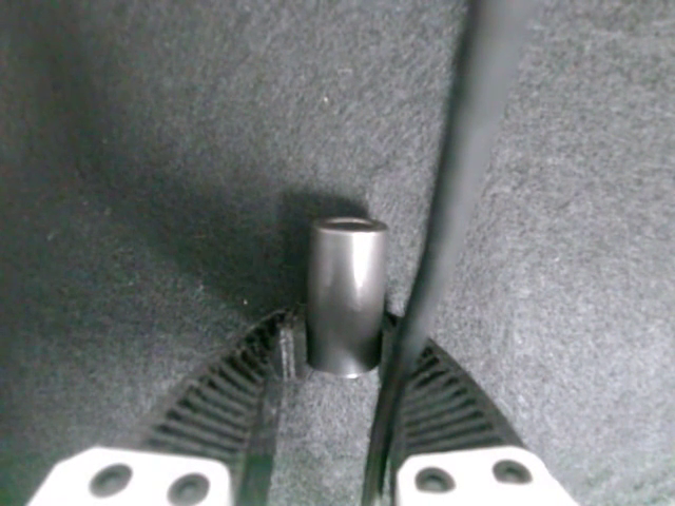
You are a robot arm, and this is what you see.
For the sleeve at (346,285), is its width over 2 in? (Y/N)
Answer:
N.
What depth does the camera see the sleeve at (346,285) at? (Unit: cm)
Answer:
Somewhere near 12.5 cm.
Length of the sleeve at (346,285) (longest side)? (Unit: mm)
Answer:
Looks like 44 mm.
